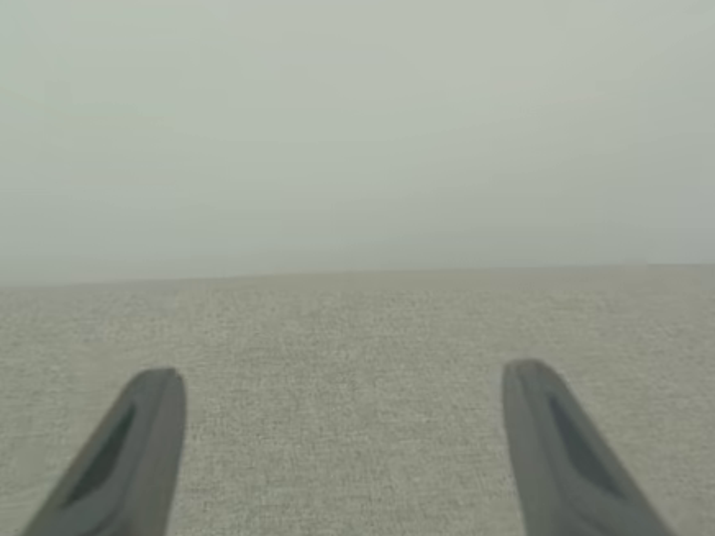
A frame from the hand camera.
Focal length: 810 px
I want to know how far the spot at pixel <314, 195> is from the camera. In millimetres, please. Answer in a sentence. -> Relative to the camera, the spot at pixel <314, 195> sits at a depth of 596 millimetres.
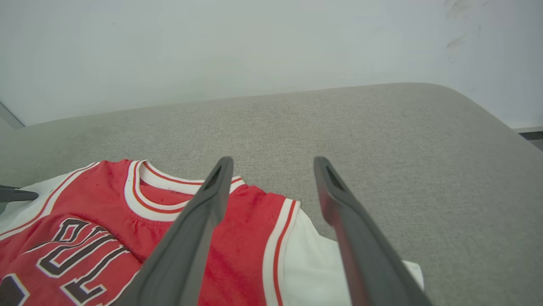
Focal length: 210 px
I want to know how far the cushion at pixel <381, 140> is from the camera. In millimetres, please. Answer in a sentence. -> Relative to the camera, the cushion at pixel <381, 140> sits at a depth of 276 millimetres.
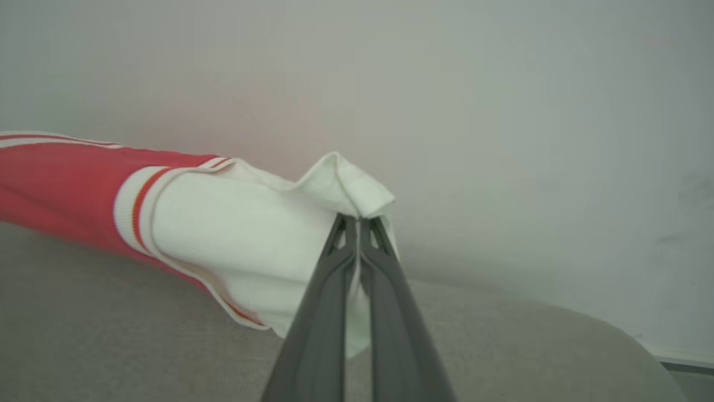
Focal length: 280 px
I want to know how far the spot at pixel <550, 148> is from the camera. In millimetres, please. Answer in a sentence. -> Relative to the camera, the spot at pixel <550, 148> sits at a depth of 320 millimetres.
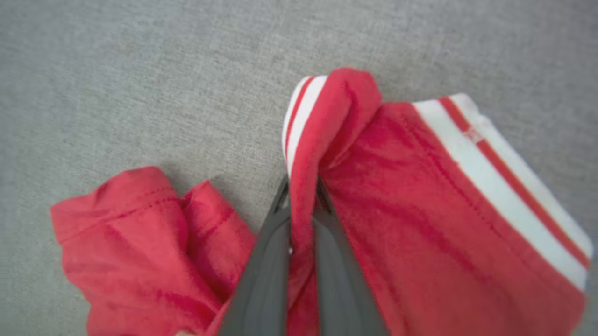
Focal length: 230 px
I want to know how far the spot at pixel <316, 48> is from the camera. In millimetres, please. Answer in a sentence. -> Relative to the camera, the spot at pixel <316, 48> sits at a depth of 98 millimetres.
